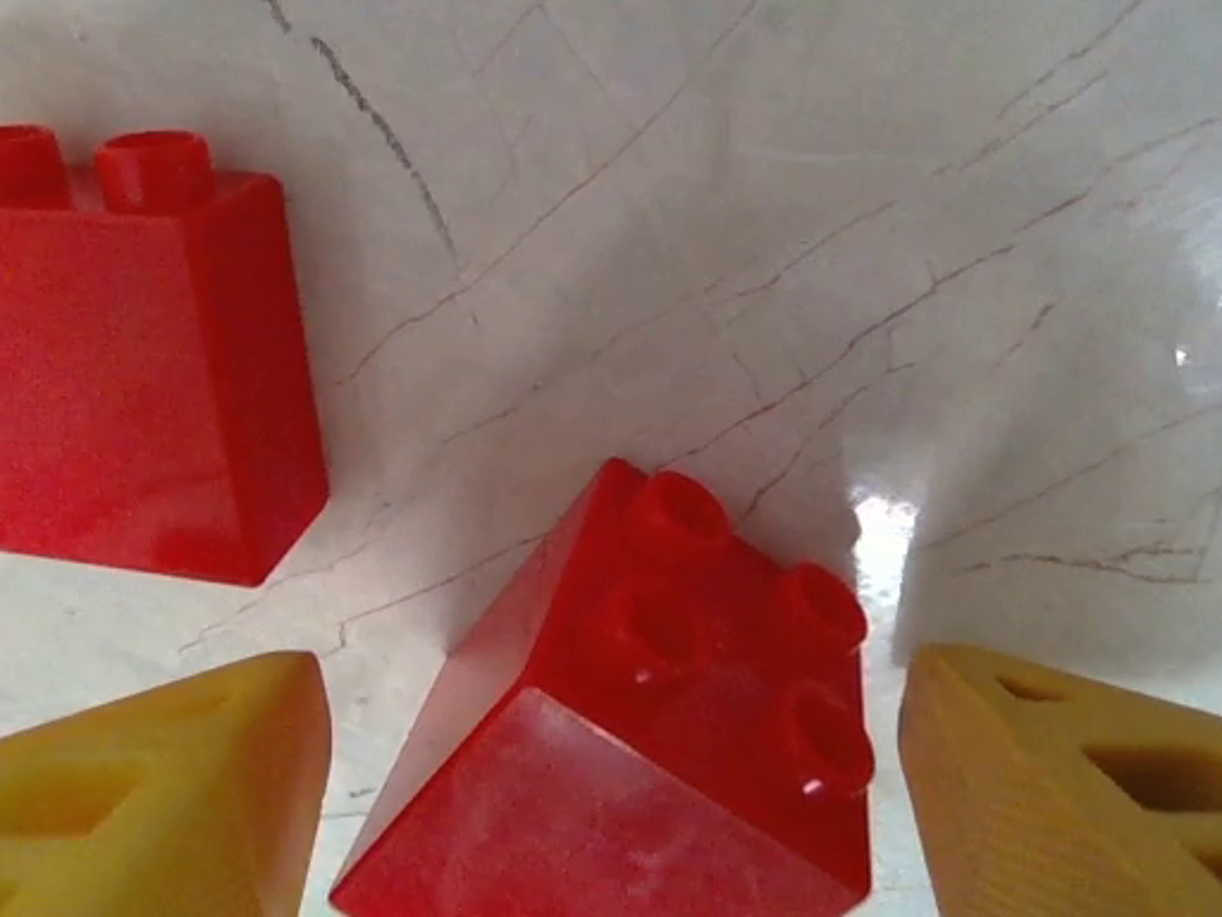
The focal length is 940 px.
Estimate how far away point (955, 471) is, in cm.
8.8
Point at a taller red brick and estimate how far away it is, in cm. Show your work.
Position in the image: (96, 371)
Edge pixels: (76, 163), (138, 569)
Apparent size = sqrt((138 - 76)^2 + (569 - 163)^2) = 411 px
Actual size: about 4.1 cm
Distance = focal length * actual size / apparent size = 940 * 4.1 / 411 = 9.4 cm
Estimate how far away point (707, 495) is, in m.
0.090
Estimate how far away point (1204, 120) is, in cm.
7.2
